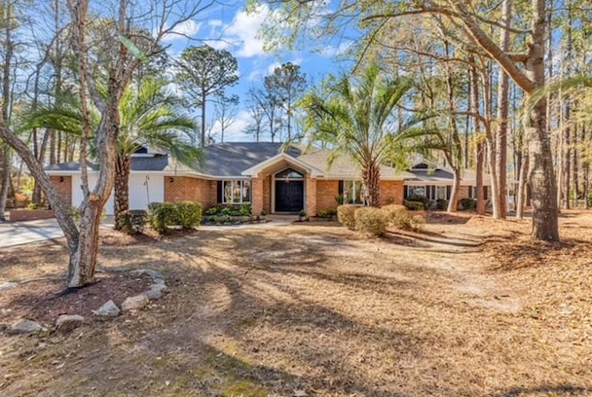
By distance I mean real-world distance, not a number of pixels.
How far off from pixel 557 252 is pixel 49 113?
45.5 feet

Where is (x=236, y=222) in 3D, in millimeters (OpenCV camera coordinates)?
(-3022, 1203, 15712)

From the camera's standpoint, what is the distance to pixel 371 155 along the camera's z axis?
40.5 ft

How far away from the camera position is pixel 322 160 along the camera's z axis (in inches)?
808

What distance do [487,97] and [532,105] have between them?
10.7m

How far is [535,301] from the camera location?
16.2ft

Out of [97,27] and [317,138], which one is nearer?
[97,27]

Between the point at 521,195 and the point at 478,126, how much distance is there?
14.1ft

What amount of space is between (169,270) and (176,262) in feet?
2.61

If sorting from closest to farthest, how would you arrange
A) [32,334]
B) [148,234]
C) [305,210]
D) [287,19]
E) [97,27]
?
[32,334]
[97,27]
[287,19]
[148,234]
[305,210]

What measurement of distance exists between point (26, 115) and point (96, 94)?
5615 mm

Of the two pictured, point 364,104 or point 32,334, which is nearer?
point 32,334

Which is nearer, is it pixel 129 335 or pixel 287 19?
pixel 129 335

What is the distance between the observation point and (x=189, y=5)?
6.33 m

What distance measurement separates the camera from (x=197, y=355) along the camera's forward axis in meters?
3.29

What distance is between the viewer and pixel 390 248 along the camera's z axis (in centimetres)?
902

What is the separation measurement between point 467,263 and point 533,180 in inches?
117

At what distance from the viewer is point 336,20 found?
8.83m

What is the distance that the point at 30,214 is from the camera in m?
16.4

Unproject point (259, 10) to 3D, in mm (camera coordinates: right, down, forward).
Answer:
(-1004, -5183, 8580)

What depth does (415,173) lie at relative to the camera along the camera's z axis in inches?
974

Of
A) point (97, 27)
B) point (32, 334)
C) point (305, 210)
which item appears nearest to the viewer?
point (32, 334)

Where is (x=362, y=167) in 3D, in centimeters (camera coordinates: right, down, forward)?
(271, -125, 1267)
